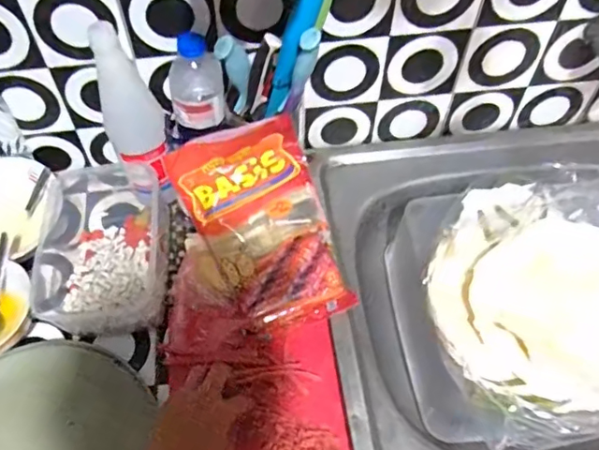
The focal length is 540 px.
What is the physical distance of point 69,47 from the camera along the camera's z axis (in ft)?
1.88

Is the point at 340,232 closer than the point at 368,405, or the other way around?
the point at 368,405

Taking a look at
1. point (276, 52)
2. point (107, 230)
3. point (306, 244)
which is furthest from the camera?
point (107, 230)

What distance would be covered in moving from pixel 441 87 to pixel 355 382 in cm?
38.2

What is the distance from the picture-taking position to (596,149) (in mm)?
743

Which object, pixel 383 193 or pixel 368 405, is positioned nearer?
pixel 368 405

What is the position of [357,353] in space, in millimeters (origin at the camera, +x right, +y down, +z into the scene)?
(64, 143, 602)

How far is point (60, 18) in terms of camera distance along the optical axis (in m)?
0.55

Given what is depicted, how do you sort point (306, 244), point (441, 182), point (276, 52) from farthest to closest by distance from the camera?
point (441, 182) > point (306, 244) > point (276, 52)

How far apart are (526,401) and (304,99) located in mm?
417

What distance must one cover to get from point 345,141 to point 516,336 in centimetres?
34.5

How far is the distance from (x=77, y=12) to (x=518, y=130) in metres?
0.59

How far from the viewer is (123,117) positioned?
0.61 meters

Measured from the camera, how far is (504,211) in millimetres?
626

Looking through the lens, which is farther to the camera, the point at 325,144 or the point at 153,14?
the point at 325,144

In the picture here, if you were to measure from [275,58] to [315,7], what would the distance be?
0.07 meters

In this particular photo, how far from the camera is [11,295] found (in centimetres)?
60.8

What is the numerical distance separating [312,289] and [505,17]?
0.38 metres

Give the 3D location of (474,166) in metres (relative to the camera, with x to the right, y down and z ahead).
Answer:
(0.237, -0.080, 0.751)

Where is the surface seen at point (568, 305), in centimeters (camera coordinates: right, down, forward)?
(27.0, 8.1, 56.1)

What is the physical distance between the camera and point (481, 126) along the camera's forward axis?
0.77m

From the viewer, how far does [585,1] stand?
615 mm

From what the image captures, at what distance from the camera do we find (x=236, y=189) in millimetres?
589
